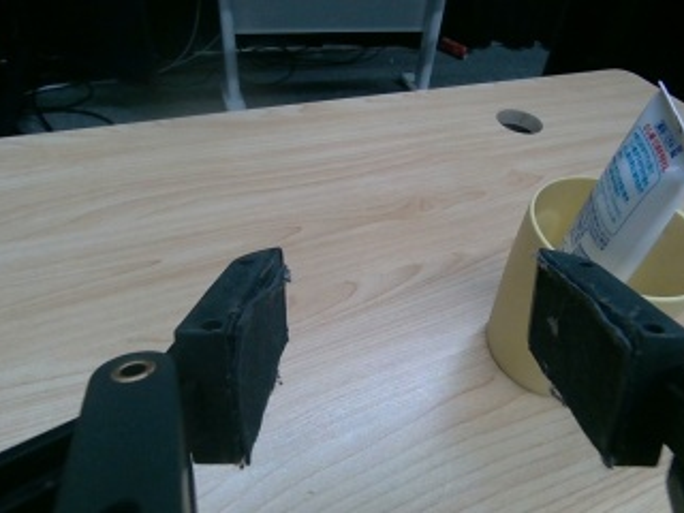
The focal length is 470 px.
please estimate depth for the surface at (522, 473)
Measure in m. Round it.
The surface at (522, 473) sits about 0.23 metres away.
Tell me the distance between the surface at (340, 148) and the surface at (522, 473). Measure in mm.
I'd say 296 millimetres.
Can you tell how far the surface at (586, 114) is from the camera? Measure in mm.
About 509 millimetres from the camera.
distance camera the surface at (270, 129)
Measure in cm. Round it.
Roughly 43 centimetres from the viewpoint.
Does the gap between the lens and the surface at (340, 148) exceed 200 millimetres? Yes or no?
yes
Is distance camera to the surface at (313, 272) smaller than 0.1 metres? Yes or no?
no
